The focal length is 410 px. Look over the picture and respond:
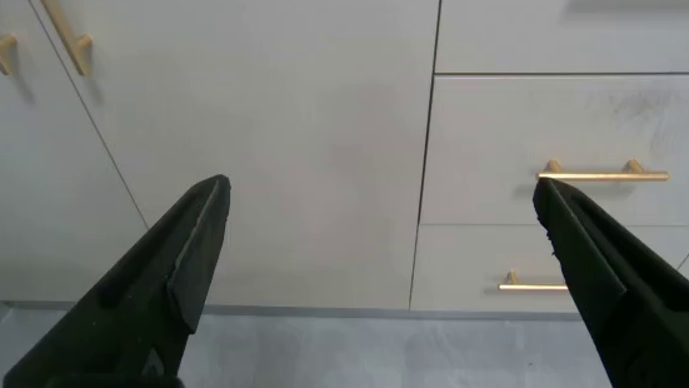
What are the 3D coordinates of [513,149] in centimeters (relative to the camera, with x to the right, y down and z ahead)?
(21.6, -5.7, 51.3)

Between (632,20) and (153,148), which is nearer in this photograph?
(632,20)

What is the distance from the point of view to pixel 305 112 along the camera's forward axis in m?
0.501

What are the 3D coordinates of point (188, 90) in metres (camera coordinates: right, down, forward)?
(-0.187, -0.124, 0.493)

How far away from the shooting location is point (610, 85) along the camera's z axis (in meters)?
0.442

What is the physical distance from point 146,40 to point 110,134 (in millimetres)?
164

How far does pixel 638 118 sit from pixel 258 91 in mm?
450

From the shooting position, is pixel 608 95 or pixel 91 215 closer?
pixel 608 95

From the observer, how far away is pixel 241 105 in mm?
502

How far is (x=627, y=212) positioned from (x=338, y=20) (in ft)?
1.602

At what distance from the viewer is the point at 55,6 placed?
0.427m

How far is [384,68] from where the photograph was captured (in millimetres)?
451

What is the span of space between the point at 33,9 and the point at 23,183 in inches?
12.16

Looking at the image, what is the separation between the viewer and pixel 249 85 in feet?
1.583

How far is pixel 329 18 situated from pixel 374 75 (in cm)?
8.0

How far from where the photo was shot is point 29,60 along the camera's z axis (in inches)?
18.88

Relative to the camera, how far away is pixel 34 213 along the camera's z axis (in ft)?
2.231

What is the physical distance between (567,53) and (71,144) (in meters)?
0.633

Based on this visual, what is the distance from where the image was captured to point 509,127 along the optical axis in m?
0.490

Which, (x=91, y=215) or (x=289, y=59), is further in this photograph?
(x=91, y=215)

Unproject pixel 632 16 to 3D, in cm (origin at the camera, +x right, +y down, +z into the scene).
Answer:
(28.3, -17.4, 39.1)
